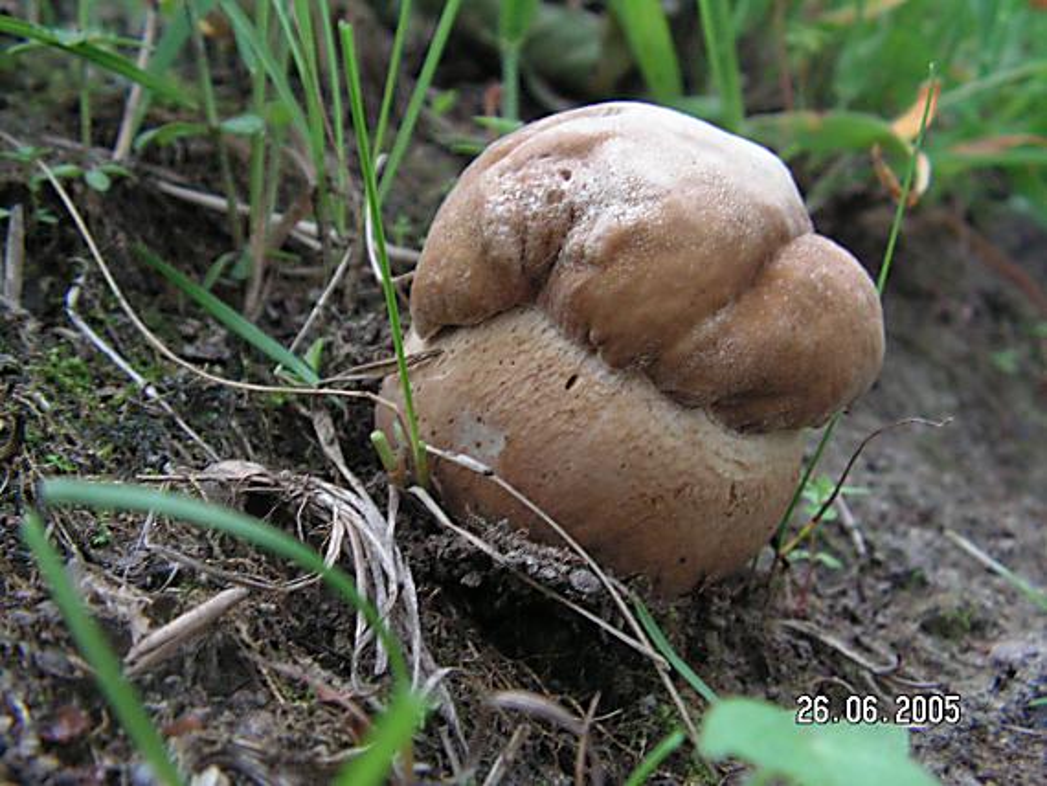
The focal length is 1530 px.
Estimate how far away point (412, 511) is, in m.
0.21
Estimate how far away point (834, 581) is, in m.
0.26
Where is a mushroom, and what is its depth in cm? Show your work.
Location: (636, 338)
Endpoints: (515, 133), (757, 548)
Span in pixels = √((757 − 515)² + (548 − 133)²) = 480 px
Physical span ≈ 6.4 cm
Distance from the camera = focal length × physical span / span in pixels = 1530 × 6.4 / 480 = 20.4 cm
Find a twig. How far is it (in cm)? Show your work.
Location: (590, 562)
Endpoints: (428, 445), (697, 742)
Span in pixels = √((697 − 428)² + (742 − 445)²) = 401 px
Physical span ≈ 5.4 cm
Distance from the camera = focal length × physical span / span in pixels = 1530 × 5.4 / 401 = 20.6 cm
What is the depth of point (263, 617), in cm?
18.5
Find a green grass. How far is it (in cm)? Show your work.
Location: (880, 291)
Endpoints: (777, 551), (935, 67)
Span in pixels = √((935 − 777)² + (551 − 67)²) = 509 px
Physical span ≈ 7.3 cm
Distance from the camera = focal length × physical span / span in pixels = 1530 × 7.3 / 509 = 21.9 cm
